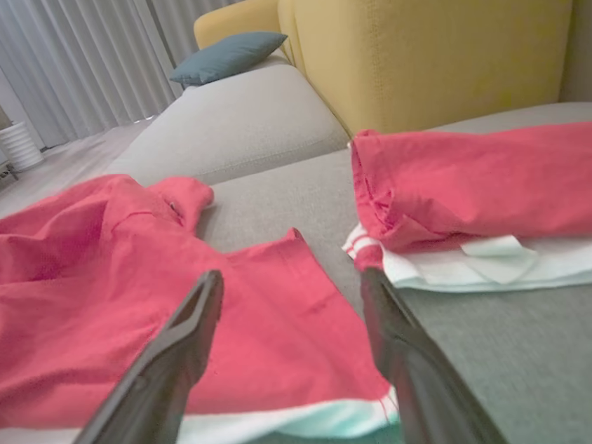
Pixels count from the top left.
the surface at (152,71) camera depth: 349.3cm
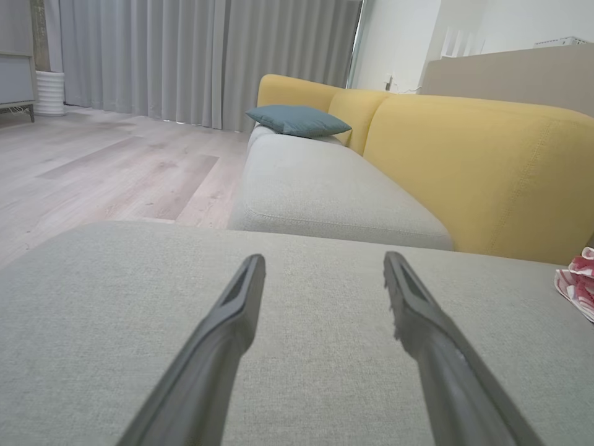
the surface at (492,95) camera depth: 117.8cm
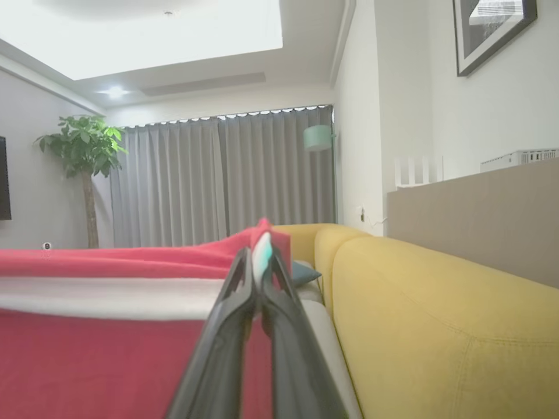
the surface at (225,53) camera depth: 287.9cm
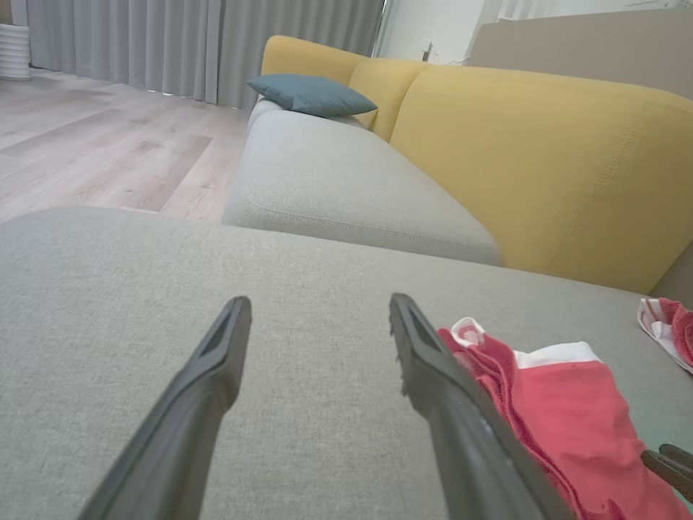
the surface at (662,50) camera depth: 88.1cm
